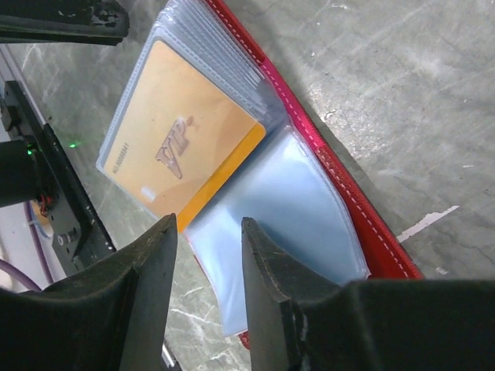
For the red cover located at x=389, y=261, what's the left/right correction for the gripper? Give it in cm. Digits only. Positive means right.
+6.4
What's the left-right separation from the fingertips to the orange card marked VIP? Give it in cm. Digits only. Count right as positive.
-0.8
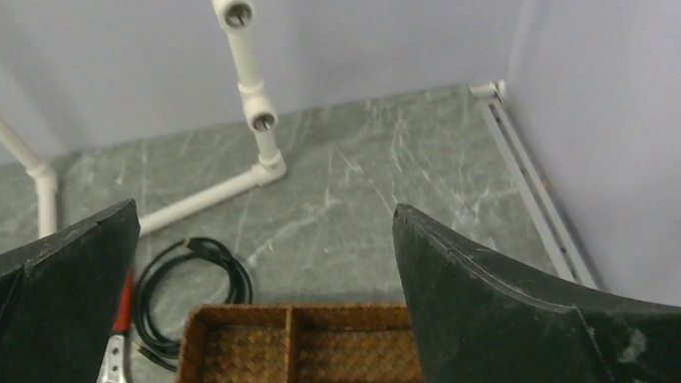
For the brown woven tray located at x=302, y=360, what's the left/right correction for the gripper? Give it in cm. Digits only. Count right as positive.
+3.1
